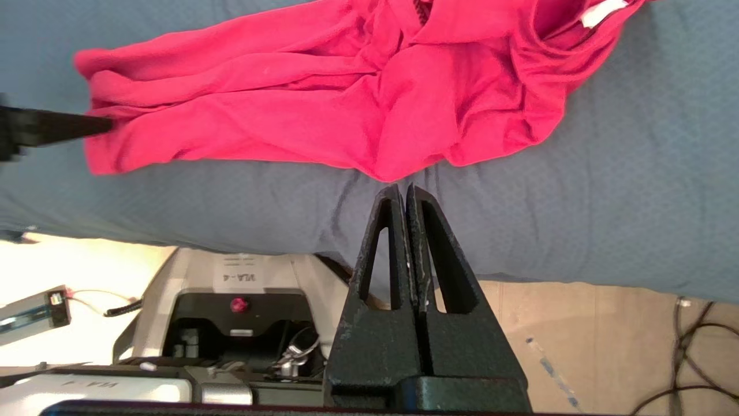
the spot at pixel (23, 124) z-depth = 10.7 in
point-to-point distance the spot at pixel (165, 389)–the spot at pixel (50, 395) = 3.9 in
the spot at pixel (19, 390) depth estimate = 14.6 in
